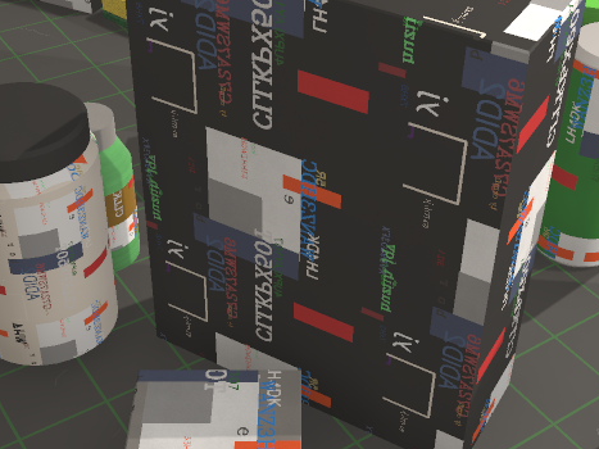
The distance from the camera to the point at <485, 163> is 14 in.
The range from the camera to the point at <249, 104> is 16 in.
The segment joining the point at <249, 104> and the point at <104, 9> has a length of 17 in.
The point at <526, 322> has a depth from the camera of 21 in.
